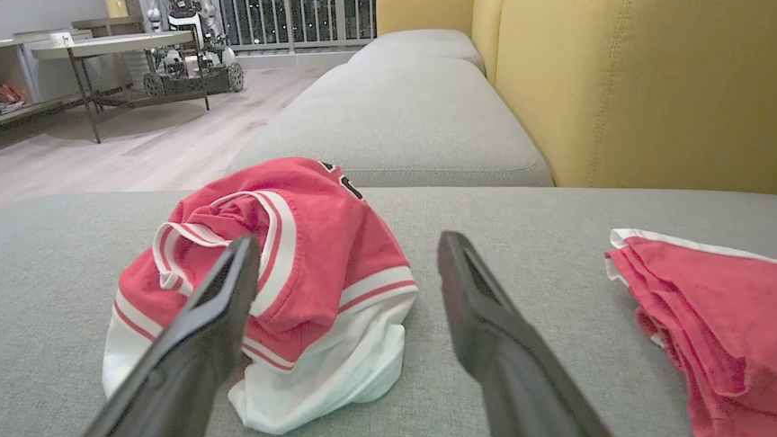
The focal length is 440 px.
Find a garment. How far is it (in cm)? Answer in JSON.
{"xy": [279, 281], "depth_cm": 23.8}
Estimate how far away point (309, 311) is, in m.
0.238
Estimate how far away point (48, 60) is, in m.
2.508
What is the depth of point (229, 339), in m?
0.084
